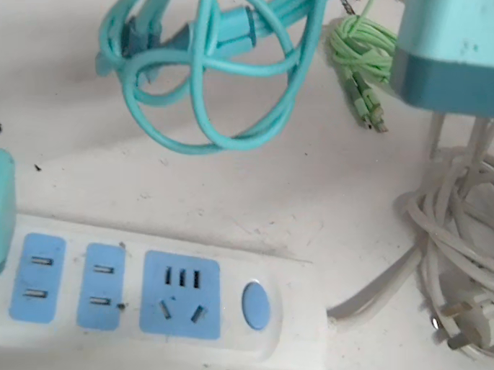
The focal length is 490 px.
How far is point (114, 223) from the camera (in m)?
0.24
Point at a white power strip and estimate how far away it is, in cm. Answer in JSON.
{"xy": [273, 355], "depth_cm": 20.6}
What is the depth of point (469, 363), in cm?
28.0
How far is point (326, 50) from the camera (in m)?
0.38
